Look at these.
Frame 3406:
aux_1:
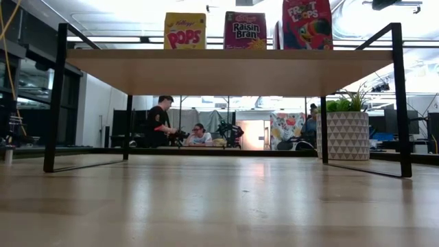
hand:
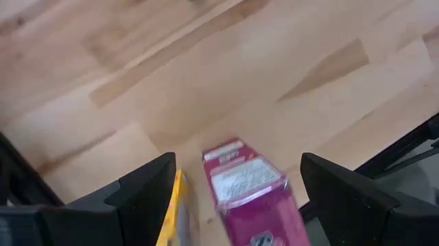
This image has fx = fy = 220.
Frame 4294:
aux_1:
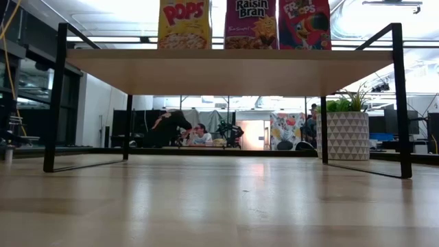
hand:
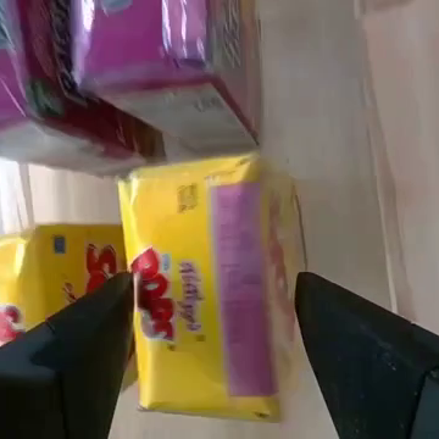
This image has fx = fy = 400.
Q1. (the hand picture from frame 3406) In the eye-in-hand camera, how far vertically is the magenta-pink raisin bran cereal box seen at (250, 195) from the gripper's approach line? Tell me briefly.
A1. Just 2.1 cm down.

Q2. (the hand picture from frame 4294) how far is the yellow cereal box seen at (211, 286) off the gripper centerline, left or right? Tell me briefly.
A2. Something like 0.3 cm to the left.

